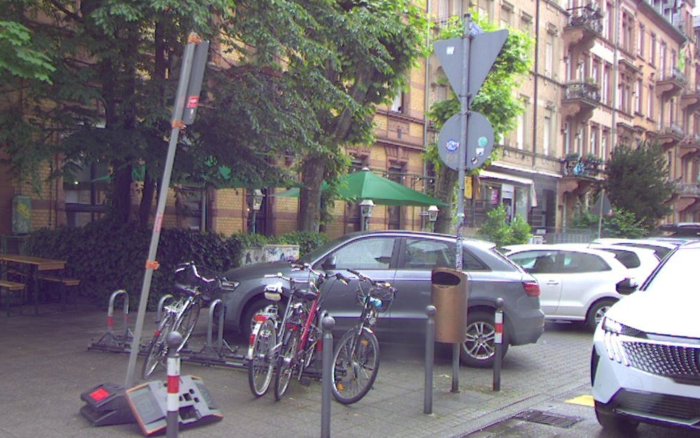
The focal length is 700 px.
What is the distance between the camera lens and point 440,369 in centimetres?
824

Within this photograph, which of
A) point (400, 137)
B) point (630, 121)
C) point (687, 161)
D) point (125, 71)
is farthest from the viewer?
point (687, 161)

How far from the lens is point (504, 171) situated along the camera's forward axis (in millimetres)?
32541

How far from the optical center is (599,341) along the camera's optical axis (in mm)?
5952

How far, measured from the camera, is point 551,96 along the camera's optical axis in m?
37.3

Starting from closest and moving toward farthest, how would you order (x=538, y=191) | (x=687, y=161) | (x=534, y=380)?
1. (x=534, y=380)
2. (x=538, y=191)
3. (x=687, y=161)

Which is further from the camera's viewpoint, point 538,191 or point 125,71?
point 538,191

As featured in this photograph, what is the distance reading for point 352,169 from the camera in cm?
1982

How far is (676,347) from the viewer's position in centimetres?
551

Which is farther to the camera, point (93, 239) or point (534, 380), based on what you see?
point (93, 239)

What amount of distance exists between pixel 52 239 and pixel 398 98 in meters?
16.5

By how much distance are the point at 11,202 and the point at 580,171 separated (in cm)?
3085

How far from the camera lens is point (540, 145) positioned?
36144 mm

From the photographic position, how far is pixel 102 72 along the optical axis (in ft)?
34.0

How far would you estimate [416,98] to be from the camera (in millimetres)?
26496

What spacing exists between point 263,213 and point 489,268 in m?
11.5

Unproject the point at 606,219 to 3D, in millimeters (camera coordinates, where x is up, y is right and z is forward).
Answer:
(-67, 11876, 35966)

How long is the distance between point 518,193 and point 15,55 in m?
30.3

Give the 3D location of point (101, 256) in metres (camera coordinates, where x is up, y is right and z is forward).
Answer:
(-0.59, -4.13, 11.13)

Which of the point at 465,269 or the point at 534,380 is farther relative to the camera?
the point at 465,269

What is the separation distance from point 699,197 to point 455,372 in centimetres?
6406

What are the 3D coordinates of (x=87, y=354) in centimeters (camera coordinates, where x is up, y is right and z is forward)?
(-143, -290, 732)

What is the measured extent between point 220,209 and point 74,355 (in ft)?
36.6
